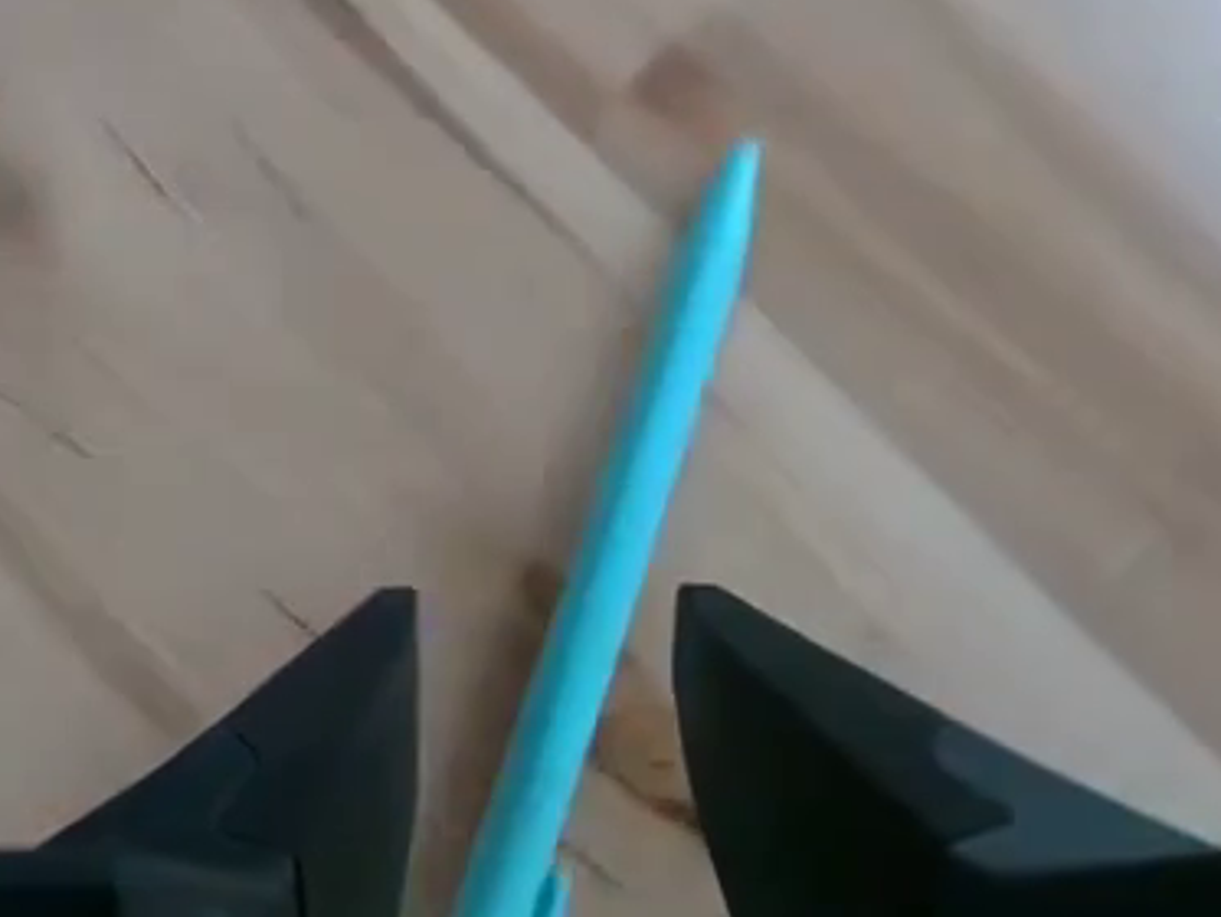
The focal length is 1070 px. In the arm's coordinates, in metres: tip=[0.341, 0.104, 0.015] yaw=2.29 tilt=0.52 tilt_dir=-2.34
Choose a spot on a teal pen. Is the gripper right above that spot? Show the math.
Teal pen: pixel (610, 548)
Where the gripper would land: (552, 629)
Offset right in the picture ~ 0.007 m
Offset up in the picture ~ 0.010 m
Picture right, in the arm's axes = (cos(yaw), sin(yaw)) = (cos(2.29), sin(2.29)) = (-0.659, 0.752)
Picture up, in the arm's axes = (-sin(yaw), cos(yaw)) = (-0.752, -0.659)
Move = offset right * picture right + offset up * picture up = 0.007 * (-0.659, 0.752) + 0.010 * (-0.752, -0.659) = (-0.012, -0.001) m
New position = tip + move = (0.341, 0.104) + (-0.012, -0.001) = (0.329, 0.103) m
Distance to move = sqrt((-0.012)**2 + (-0.001)**2) = 0.012 m
Lined up (within 0.02 m)? 0.012 < 0.02, so yes
